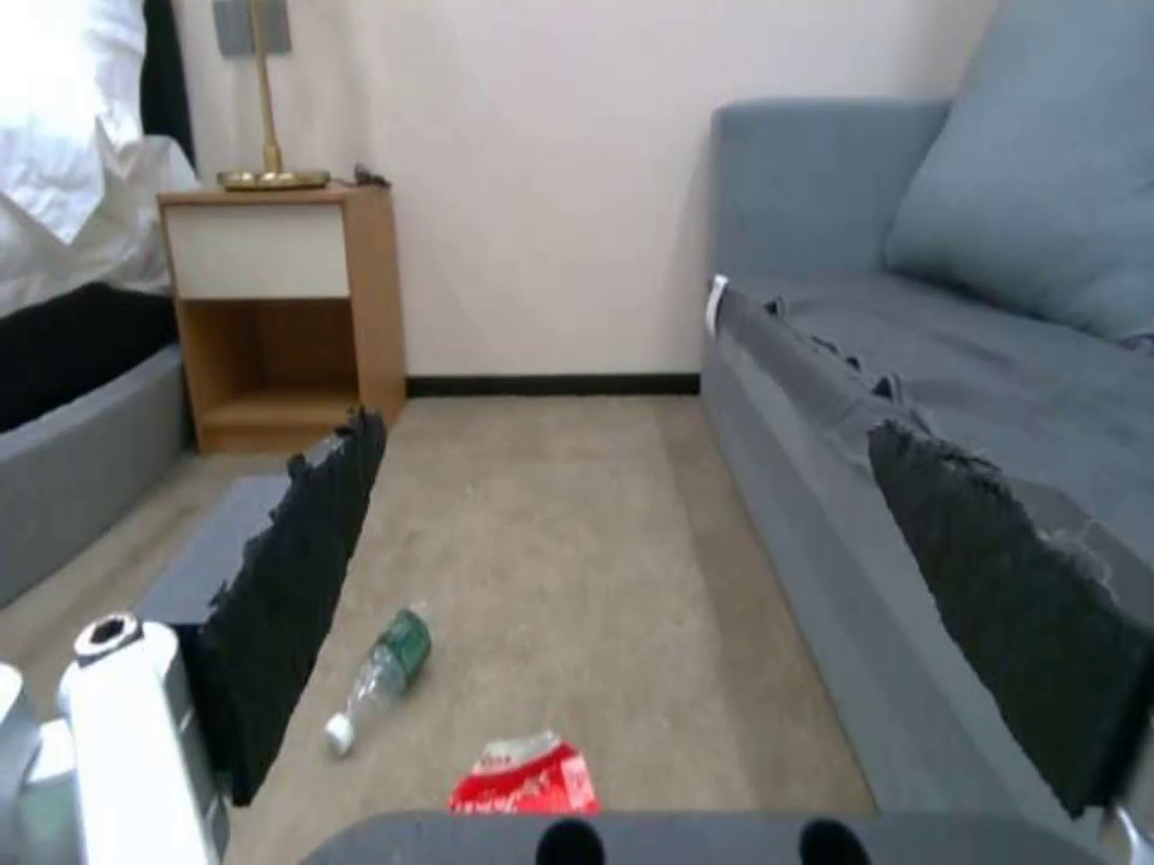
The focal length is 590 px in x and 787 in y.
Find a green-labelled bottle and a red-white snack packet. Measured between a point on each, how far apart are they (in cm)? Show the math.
Green-labelled bottle: pixel (382, 676), depth ≈ 71.3 cm
Red-white snack packet: pixel (525, 777), depth ≈ 59.8 cm
Offset across the image ≈ 19.0 cm
Depth offset = 71.3 - 59.8 = 11.5 cm
Straight-line distance = √(offset across the image² + depth offset²) = √(19.0² + 11.5²) = 22.2 cm
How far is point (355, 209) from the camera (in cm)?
125.7
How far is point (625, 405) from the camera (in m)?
1.569
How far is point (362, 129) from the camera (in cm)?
148.9
